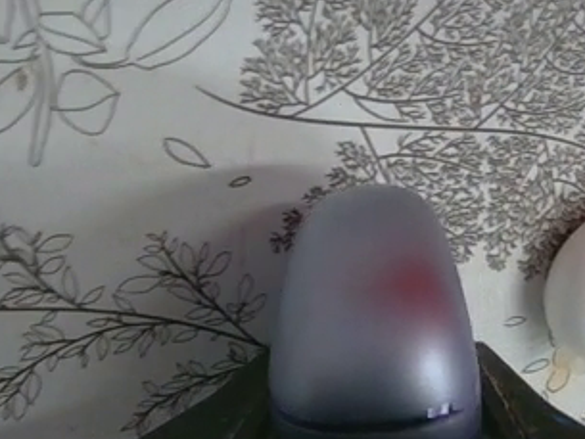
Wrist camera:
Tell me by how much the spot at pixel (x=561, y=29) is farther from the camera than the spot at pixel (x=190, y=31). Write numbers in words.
four centimetres
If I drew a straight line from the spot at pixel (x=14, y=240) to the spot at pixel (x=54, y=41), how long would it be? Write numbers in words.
three centimetres
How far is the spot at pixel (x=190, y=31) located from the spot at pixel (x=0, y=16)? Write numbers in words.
three centimetres
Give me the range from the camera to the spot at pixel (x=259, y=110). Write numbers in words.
thirteen centimetres
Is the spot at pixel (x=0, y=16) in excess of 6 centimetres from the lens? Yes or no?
yes
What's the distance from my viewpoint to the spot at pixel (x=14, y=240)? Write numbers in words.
twelve centimetres
